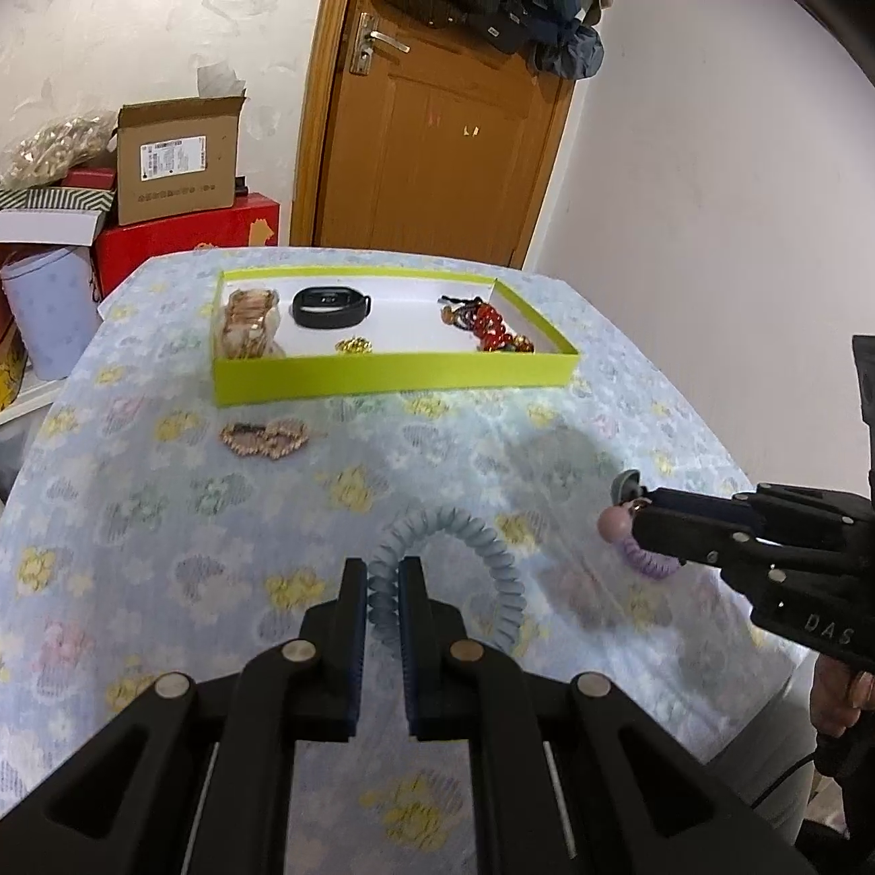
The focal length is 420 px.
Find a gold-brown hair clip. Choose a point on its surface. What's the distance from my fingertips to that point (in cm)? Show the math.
Where the fingertips would meet: at (379, 569), depth ≈ 13.1 cm
Gold-brown hair clip: at (265, 438), depth ≈ 22.7 cm
Ahead = object depth − fingertip depth = 22.7 − 13.1 = 9.6 cm
Right of the fingertips ≈ -6.4 cm
Down from the fingertips ≈ -4.8 cm
Straight-line distance = √(ahead² + right² + down²) = √(9.6² + (-6.4)² + (-4.8)²) = 12.5 cm
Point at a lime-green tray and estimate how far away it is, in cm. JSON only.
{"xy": [393, 381], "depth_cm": 26.9}
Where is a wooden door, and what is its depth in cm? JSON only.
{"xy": [433, 128], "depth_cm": 85.1}
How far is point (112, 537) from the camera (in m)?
0.168
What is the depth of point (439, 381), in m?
0.281
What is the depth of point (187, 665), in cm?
13.7
